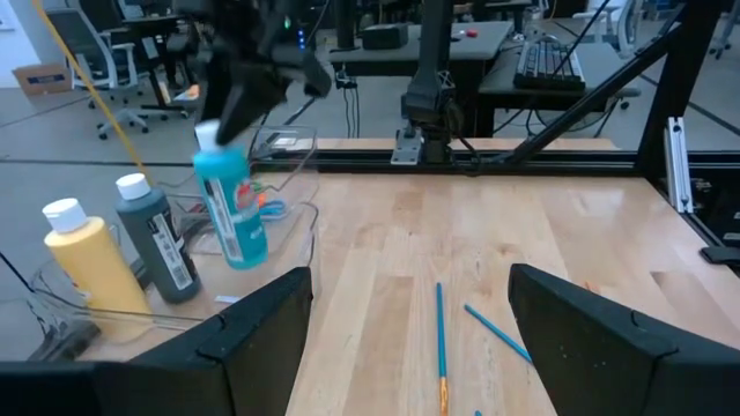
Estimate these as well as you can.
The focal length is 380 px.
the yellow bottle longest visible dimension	12.9 centimeters.
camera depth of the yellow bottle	34.6 centimeters.
